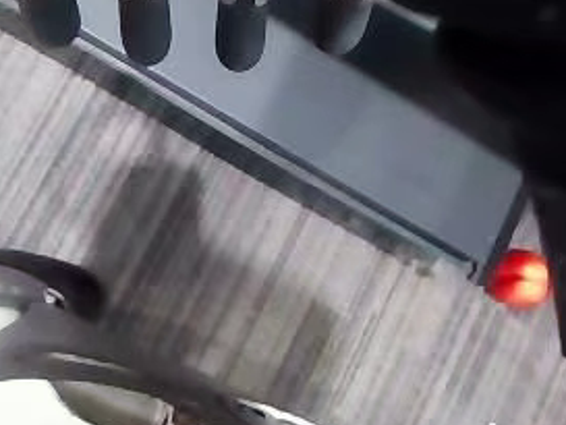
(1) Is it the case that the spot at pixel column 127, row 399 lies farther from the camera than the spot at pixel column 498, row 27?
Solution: yes
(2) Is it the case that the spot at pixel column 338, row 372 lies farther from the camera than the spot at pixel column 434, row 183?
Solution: yes
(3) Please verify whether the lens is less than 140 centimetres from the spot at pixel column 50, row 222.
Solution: yes
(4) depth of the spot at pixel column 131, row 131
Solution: 60.1 centimetres
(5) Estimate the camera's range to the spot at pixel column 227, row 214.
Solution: 62.7 centimetres
